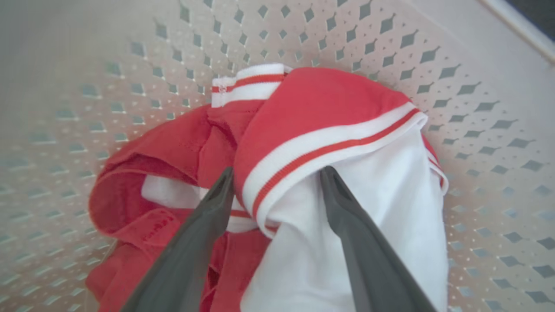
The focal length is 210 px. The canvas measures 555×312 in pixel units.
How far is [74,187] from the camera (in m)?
0.108

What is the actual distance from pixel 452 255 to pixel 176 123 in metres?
0.194

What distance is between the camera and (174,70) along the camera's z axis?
0.117m

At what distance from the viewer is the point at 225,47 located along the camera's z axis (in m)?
0.132

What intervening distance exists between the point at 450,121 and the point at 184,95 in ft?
0.552

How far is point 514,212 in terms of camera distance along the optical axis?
10.8 centimetres

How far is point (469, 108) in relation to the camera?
11.5 centimetres

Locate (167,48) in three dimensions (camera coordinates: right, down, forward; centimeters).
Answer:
(-5.5, -5.8, 10.4)

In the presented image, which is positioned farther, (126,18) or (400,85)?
(400,85)

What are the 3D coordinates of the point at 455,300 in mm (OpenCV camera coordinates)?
(103, 79, 116)

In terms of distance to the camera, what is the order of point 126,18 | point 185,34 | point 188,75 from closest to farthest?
point 126,18
point 185,34
point 188,75

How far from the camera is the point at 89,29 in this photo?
72mm

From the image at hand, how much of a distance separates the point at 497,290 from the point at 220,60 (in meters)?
0.205

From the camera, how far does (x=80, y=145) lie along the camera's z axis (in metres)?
0.098

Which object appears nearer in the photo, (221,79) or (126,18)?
(126,18)

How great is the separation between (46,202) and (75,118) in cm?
4.7

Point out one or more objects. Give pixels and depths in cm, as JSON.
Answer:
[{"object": "perforated basket wall", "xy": [347, 39], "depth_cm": 12.6}]

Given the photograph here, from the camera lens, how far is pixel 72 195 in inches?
4.30
